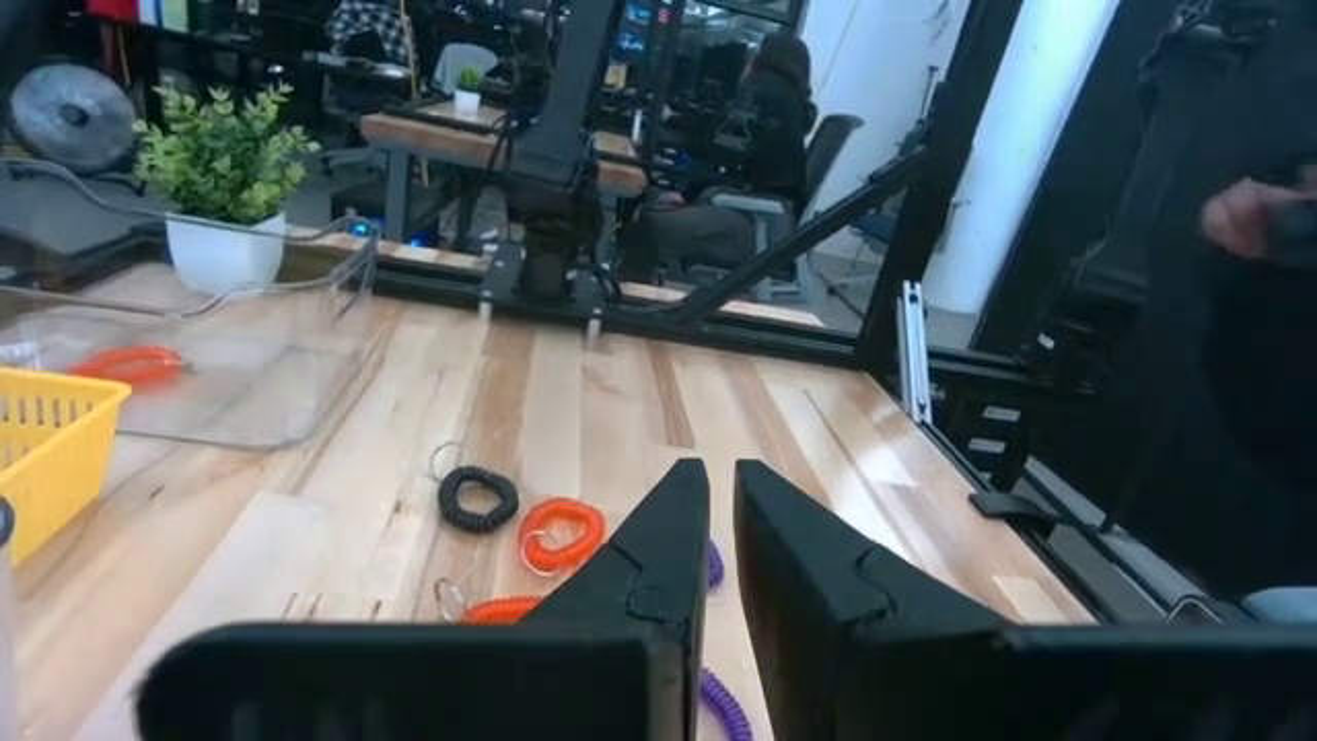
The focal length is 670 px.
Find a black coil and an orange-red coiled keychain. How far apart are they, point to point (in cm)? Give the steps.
Black coil: pixel (474, 523), depth ≈ 36.2 cm
Orange-red coiled keychain: pixel (546, 558), depth ≈ 35.1 cm
Difference in the image plane ≈ 4.4 cm
Depth difference = 36.2 - 35.1 = 1.1 cm
Total distance = √(difference in the image plane² + depth difference²) = √(4.4² + 1.1²) = 4.5 cm
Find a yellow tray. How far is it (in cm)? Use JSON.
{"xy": [56, 408], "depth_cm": 31.4}
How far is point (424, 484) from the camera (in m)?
0.390
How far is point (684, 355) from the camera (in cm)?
66.8
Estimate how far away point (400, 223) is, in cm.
190.7
